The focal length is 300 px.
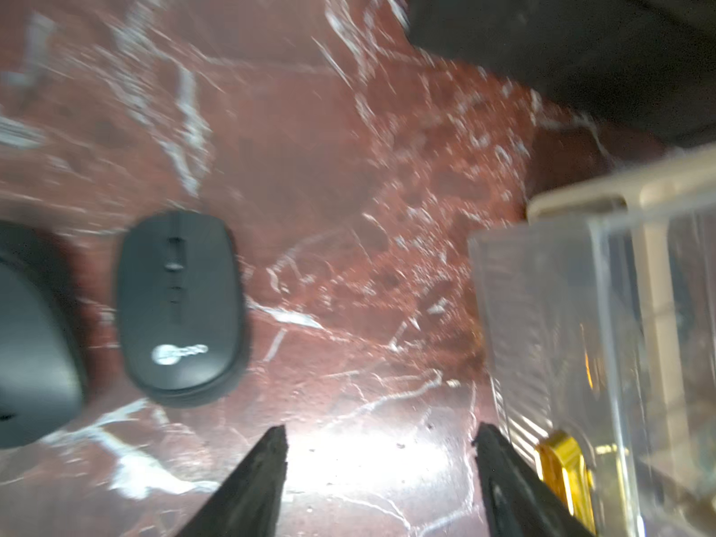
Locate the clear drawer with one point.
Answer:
[649, 325]

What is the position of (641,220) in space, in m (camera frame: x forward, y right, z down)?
(0.159, 0.163, -0.026)

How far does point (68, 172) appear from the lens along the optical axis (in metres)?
0.17

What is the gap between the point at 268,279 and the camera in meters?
0.19

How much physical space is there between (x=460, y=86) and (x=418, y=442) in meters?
0.26

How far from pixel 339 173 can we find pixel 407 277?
0.08 m

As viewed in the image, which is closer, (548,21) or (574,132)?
(548,21)

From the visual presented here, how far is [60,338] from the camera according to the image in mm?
150

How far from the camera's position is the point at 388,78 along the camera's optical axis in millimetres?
212

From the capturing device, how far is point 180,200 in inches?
7.15

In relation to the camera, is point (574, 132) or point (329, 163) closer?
point (329, 163)

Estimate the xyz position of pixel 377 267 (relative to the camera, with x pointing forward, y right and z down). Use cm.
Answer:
(21.1, 1.5, -0.1)

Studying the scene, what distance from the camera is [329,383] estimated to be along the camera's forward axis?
0.20 meters

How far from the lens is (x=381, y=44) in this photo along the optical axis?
211 millimetres

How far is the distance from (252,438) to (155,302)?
9.7 centimetres

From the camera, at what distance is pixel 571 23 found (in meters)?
0.17

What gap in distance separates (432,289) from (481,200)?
7.8cm
